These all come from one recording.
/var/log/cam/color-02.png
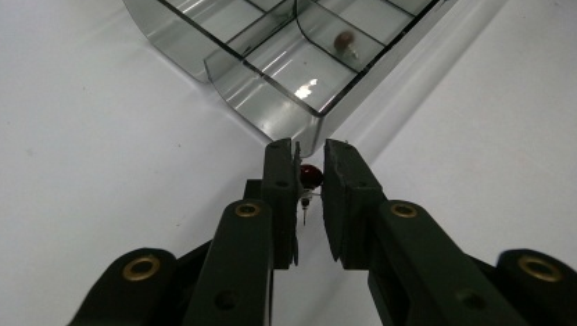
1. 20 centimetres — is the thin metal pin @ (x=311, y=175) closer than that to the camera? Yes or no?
yes
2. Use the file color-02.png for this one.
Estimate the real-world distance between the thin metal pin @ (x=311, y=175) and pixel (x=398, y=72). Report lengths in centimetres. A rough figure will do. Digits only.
10
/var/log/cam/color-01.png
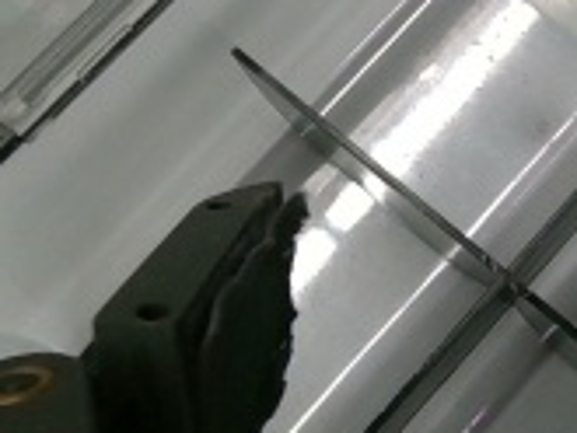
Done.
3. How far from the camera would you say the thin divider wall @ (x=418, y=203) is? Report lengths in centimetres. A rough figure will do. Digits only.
11
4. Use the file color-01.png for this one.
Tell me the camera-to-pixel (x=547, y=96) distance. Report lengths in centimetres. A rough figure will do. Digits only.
14
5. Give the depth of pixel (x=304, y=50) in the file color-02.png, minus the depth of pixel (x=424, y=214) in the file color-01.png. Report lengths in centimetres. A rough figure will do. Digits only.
5
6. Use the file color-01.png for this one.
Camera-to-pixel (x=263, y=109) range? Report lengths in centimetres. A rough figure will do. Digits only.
16
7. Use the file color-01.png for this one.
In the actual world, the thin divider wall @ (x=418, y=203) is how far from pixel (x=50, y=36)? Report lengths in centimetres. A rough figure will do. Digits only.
10
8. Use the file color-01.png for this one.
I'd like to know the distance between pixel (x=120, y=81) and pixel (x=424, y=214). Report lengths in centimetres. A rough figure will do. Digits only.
8
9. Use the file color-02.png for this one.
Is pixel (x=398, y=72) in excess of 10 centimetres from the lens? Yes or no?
yes
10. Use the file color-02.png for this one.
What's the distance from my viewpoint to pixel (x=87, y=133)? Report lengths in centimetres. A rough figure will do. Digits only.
14
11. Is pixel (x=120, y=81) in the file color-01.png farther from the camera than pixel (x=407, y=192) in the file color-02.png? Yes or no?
yes
